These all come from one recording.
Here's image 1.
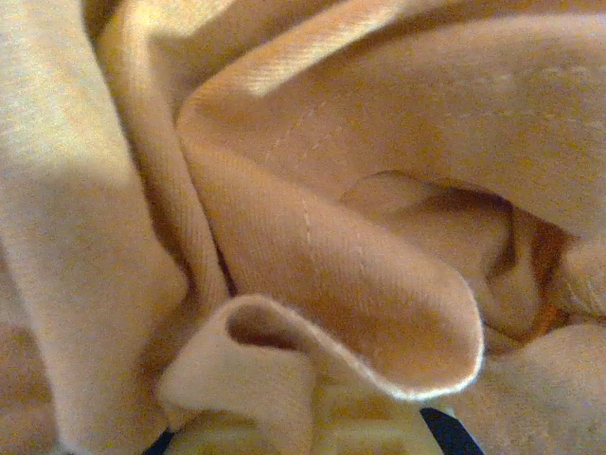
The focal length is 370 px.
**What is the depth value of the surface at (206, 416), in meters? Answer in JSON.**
{"value_m": 0.062}

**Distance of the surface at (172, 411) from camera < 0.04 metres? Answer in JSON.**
{"value": false}

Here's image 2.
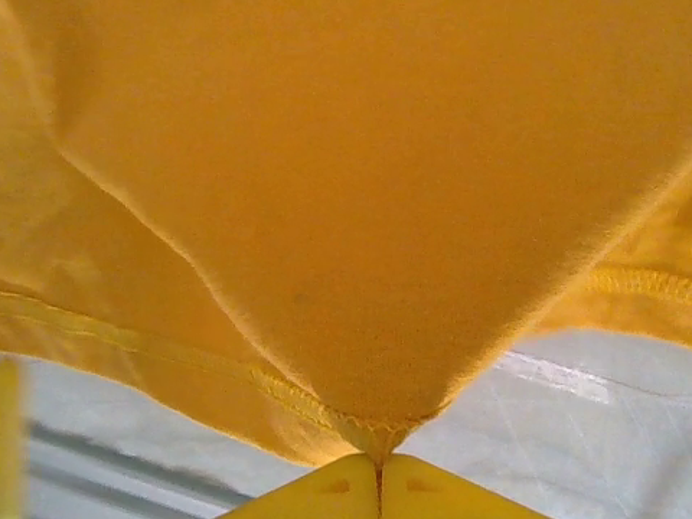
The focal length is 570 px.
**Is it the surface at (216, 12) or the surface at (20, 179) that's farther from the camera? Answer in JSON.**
{"value": "surface at (20, 179)"}

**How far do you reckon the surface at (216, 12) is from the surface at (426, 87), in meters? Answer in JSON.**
{"value_m": 0.069}

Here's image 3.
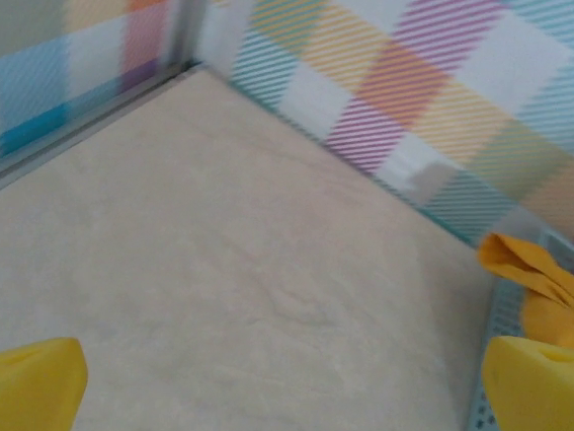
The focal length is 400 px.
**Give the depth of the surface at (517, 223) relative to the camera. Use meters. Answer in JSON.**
{"value_m": 0.545}

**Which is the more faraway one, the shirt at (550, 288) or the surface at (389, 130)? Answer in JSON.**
{"value": "surface at (389, 130)"}

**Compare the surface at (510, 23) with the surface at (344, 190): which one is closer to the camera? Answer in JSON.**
{"value": "surface at (510, 23)"}

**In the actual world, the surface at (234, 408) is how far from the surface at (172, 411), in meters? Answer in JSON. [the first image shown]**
{"value_m": 0.011}

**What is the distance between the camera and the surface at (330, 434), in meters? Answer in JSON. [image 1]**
{"value_m": 0.058}

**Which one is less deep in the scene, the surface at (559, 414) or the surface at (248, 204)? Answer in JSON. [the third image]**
{"value": "surface at (559, 414)"}

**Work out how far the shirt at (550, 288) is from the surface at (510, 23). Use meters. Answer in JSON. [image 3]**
{"value_m": 0.275}

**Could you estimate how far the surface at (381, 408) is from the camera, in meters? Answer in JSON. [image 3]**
{"value_m": 0.365}

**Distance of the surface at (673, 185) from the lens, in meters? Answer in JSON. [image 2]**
{"value_m": 0.158}

